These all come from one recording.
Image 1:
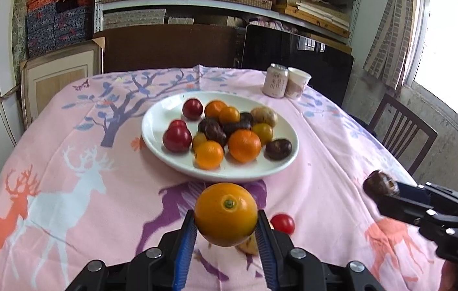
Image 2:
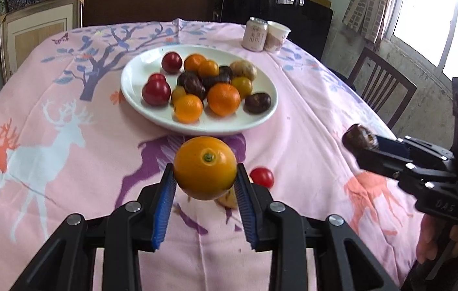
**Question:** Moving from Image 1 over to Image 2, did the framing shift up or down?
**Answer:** Down.

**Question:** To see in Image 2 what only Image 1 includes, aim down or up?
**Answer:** Up.

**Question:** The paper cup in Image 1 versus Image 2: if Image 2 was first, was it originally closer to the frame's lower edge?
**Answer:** No.

